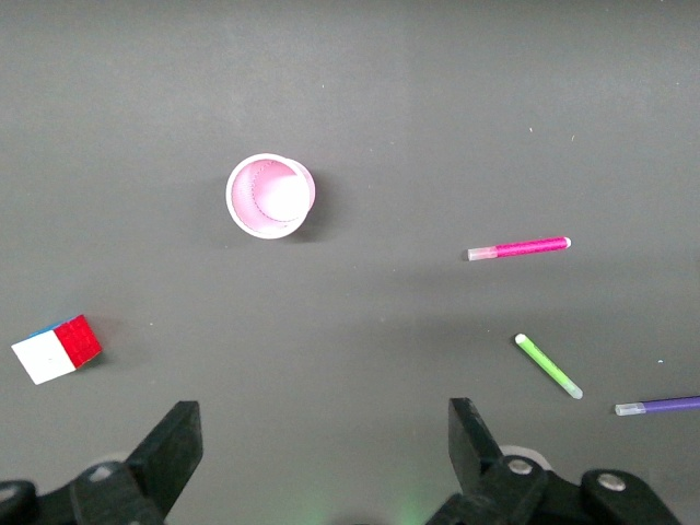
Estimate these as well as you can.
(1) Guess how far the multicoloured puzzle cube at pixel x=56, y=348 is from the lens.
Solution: Its depth is about 53.8 centimetres.
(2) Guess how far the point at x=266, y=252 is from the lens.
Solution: Its depth is about 56.8 centimetres.
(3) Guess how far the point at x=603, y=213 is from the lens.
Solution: Its depth is about 54.9 centimetres.
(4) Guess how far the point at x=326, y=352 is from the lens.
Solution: Its depth is about 60.1 centimetres.
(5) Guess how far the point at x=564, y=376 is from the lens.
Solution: Its depth is about 59.3 centimetres.
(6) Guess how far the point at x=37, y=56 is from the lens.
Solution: Its depth is about 51.2 centimetres.
